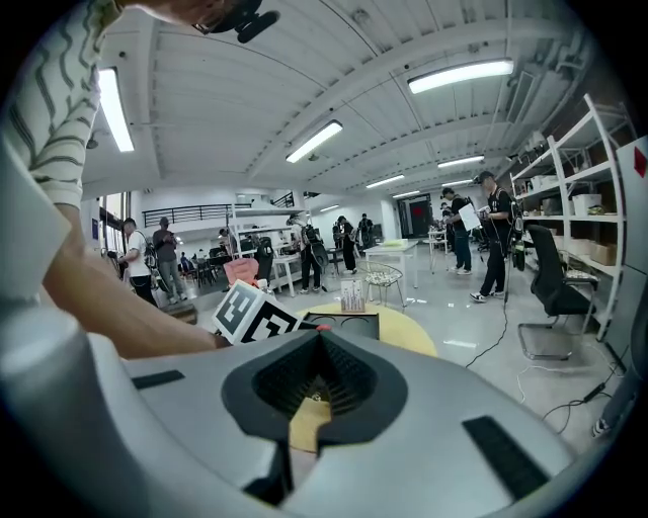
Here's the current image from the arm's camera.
**Question:** How far away from the viewer does point x=367, y=128 sit?
**Answer:** Roughly 2.24m from the viewpoint.

**Question:** distance from camera to point x=310, y=121?
**Answer:** 1.72m or so.

**Question:** Can you tell how far point x=199, y=296 is from the camera?
**Answer:** About 2.89m.

**Question:** From the camera, how far is point x=260, y=250?
**Answer:** Roughly 1.57m.

**Question:** Which is the closer of the two, point x=281, y=203 or point x=338, y=116?
**Answer:** Point x=338, y=116 is closer.

**Question:** At what distance from the camera does point x=397, y=186 appear?
**Answer:** Depth: 4.76m.

